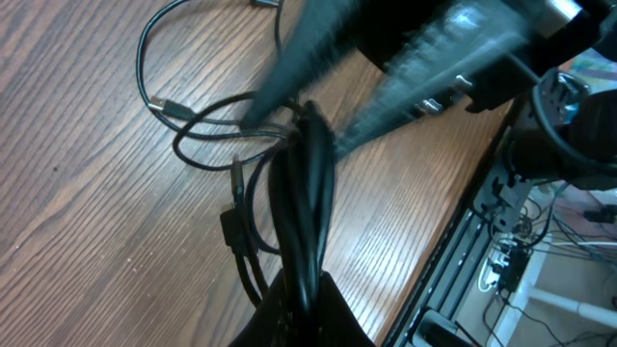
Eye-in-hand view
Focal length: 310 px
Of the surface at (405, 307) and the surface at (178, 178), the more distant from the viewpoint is the surface at (405, 307).
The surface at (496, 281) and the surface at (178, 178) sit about 58.9 inches from each other.
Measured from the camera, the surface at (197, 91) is 12.4 inches away.
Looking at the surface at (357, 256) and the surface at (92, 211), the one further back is the surface at (357, 256).
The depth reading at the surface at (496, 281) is 53.7 inches.
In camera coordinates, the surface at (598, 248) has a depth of 49.3 inches.
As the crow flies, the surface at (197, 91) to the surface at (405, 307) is 13.1 inches.
